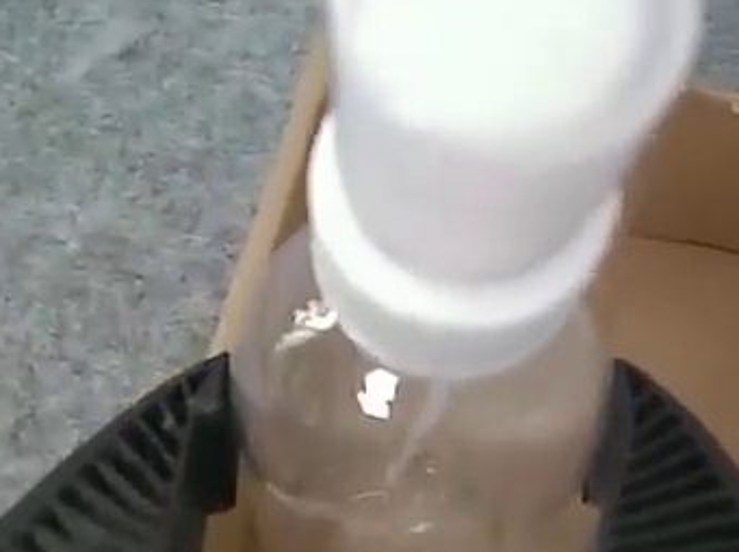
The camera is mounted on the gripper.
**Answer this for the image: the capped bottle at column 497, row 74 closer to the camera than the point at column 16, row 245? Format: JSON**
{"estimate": true}

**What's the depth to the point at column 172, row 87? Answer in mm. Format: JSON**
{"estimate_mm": 246}

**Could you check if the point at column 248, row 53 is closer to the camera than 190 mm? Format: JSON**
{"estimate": false}

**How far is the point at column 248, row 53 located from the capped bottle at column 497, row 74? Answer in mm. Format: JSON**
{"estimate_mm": 208}

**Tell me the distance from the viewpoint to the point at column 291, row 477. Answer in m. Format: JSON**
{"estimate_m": 0.108}

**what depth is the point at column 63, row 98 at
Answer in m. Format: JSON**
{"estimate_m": 0.245}

